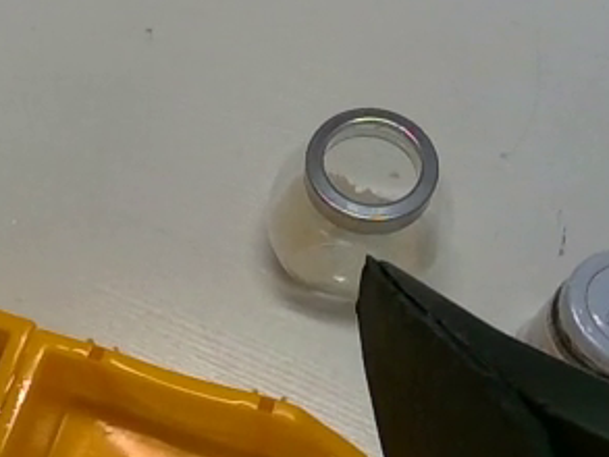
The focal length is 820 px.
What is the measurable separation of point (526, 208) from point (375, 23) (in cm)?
17.3

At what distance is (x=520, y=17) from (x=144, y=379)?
39.0 cm

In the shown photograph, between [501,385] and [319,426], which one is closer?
[501,385]

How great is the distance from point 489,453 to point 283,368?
398 mm

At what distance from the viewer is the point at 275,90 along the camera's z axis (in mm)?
574

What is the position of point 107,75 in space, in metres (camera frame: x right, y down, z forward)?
(-0.142, -0.110, 0.572)

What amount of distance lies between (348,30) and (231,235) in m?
0.186

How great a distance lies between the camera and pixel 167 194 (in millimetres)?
532

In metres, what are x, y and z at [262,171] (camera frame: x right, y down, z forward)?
(-0.029, -0.038, 0.545)

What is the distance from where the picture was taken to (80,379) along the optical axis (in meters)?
0.430

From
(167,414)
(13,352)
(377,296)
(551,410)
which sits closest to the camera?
(551,410)

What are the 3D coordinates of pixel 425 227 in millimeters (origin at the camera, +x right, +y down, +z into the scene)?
(68, -1, 489)

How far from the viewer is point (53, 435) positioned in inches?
17.61

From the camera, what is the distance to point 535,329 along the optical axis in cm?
46.8

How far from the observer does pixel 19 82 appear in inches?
22.24

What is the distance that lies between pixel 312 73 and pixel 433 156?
0.570 ft

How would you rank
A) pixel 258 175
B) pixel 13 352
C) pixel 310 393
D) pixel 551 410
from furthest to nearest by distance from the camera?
pixel 258 175
pixel 310 393
pixel 13 352
pixel 551 410

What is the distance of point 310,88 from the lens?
1.890 feet

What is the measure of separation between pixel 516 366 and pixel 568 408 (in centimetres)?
1.3

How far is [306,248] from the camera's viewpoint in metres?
0.459

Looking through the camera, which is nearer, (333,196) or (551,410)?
(551,410)

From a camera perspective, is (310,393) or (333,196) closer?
(333,196)

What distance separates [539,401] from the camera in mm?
90
